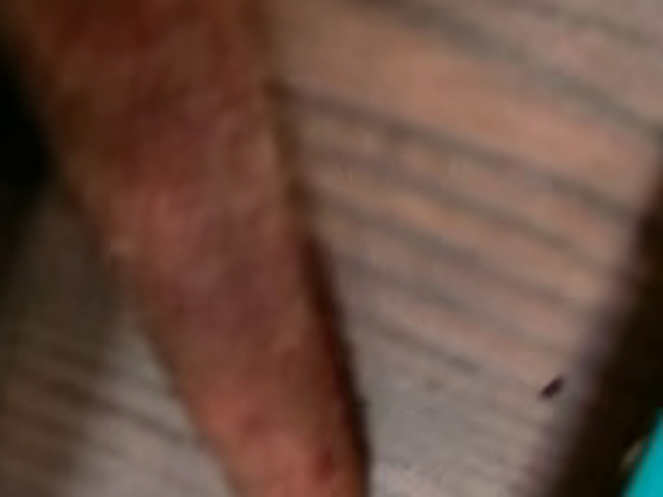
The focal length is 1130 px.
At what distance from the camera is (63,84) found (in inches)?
3.93

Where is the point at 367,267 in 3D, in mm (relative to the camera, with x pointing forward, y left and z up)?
(125, -4, -2)

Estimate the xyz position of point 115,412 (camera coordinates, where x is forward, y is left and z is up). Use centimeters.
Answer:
(13.4, 2.6, -2.0)

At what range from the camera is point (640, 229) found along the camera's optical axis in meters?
0.12

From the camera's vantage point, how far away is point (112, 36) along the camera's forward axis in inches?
3.84

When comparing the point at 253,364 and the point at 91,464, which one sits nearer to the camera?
the point at 253,364

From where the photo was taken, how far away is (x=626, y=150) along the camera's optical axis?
0.12 meters

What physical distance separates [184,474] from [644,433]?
5.5 cm

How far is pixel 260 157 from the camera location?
4.29 inches

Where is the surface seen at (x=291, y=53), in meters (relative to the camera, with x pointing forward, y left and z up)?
(0.118, 0.004, 0.020)

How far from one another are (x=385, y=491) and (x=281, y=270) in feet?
0.12

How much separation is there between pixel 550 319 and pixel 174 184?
47mm

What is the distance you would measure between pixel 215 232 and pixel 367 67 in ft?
0.08

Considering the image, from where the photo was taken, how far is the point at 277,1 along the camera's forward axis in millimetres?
116

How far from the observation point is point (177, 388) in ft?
0.38

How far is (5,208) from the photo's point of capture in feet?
0.41

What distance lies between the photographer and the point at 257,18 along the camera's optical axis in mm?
116

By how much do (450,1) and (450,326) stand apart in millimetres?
36

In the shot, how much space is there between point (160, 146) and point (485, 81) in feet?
0.12
